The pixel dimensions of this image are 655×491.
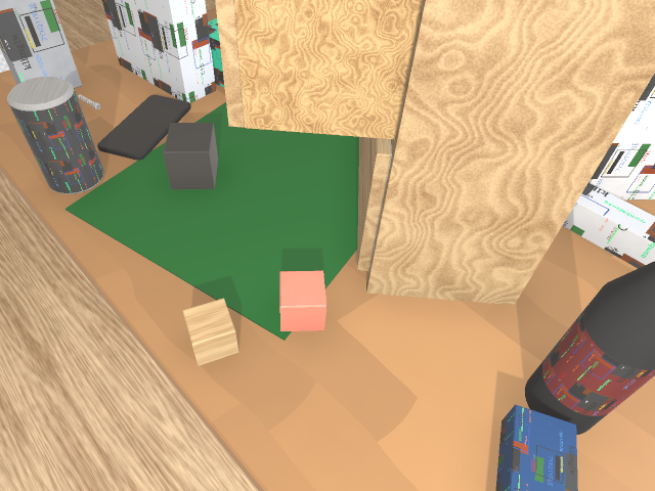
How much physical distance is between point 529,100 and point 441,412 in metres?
0.261

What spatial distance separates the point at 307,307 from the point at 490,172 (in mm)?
192

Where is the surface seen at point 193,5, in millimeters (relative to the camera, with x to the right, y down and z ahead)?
(-182, -327, 638)

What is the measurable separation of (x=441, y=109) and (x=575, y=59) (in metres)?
0.086

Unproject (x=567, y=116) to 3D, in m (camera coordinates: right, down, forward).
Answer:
(0.166, -0.090, 0.333)

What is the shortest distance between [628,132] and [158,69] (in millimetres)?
638

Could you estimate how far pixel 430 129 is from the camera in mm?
347

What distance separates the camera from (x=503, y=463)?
0.373m

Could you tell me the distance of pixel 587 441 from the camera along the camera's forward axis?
0.404m

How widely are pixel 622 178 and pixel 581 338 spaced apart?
1.120 ft

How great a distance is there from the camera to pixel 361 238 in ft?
1.540

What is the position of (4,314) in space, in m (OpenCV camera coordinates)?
(-0.828, 0.177, 1.185)

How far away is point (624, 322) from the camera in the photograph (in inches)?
12.20

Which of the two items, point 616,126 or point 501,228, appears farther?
point 501,228

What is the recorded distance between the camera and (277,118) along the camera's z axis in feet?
1.211

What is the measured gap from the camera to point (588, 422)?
0.388 m

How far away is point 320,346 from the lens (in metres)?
0.449

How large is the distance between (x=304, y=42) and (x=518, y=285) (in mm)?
310

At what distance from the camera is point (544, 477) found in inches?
13.72
